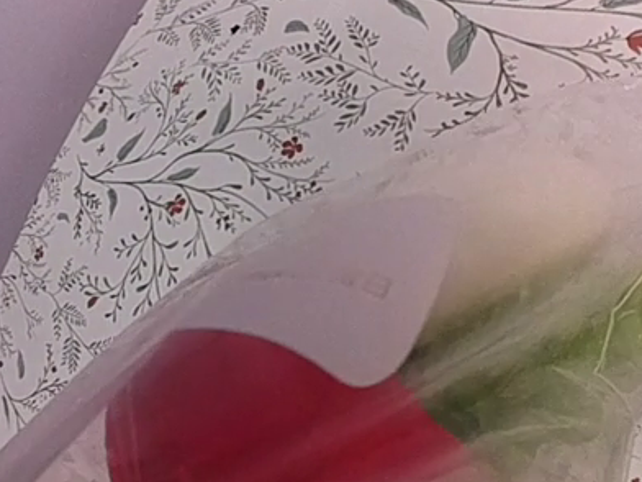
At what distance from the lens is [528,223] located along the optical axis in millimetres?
236

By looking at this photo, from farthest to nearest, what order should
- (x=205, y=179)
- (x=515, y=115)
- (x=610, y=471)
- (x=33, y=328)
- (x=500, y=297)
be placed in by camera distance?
(x=33, y=328)
(x=205, y=179)
(x=515, y=115)
(x=500, y=297)
(x=610, y=471)

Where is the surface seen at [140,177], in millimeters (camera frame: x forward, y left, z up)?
(390, 131, 46)

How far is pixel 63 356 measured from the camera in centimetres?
36.9

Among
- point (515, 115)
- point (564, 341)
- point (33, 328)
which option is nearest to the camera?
point (564, 341)

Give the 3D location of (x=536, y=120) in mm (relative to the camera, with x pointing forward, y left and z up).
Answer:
(251, -103, 58)

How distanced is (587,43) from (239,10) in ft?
0.860

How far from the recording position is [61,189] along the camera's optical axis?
44.6cm

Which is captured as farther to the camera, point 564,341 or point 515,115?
point 515,115

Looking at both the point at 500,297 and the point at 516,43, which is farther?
the point at 516,43

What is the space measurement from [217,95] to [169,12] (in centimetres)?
14.6

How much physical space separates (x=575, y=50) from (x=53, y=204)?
1.359 ft

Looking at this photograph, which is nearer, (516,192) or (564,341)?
(564,341)

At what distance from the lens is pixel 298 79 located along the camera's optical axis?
34.2 cm

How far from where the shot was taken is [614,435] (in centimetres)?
18.6

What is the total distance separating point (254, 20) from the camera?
389 mm

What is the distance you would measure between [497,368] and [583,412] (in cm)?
4.0

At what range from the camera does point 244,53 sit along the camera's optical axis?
381 millimetres

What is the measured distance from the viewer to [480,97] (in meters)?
0.272

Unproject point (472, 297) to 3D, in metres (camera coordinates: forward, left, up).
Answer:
(0.235, -0.065, -0.024)

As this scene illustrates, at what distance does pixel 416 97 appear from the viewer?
0.292m

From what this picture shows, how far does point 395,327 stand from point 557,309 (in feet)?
0.236

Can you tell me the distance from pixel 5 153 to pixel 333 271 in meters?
0.384
